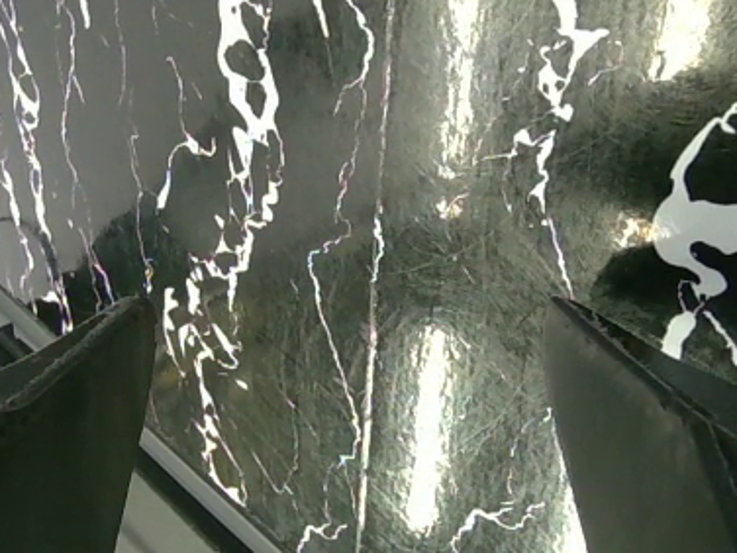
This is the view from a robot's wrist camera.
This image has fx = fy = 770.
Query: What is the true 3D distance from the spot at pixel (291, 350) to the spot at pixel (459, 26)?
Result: About 12.3 cm apart.
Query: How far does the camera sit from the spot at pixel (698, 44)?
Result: Maybe 12.3 cm.
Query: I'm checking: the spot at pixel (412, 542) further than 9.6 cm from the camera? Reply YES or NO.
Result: YES
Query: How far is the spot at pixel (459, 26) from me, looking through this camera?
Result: Looks like 15.4 cm.
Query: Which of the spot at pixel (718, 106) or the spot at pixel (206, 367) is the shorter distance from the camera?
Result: The spot at pixel (718, 106) is the nearer one.
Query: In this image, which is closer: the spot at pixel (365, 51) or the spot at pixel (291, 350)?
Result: That would be the spot at pixel (365, 51).
